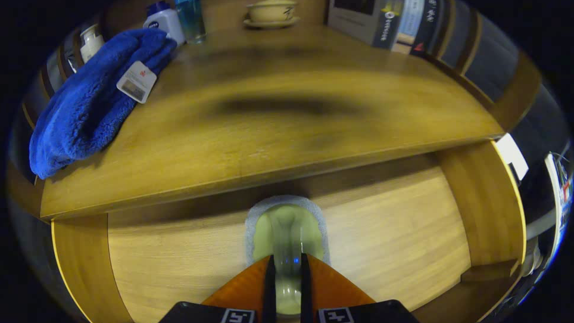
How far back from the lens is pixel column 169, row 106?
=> ~0.123 m
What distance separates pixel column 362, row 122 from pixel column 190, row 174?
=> ~0.102 m
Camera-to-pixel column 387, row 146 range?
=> ~0.100 m
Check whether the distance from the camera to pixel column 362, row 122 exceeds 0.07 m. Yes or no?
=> yes
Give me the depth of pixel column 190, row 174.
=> ~0.091 m
